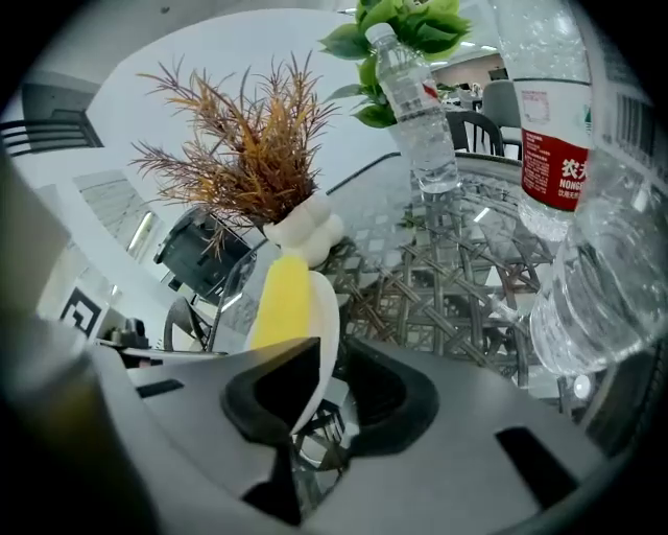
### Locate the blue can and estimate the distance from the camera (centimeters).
I can't find the blue can in this picture.

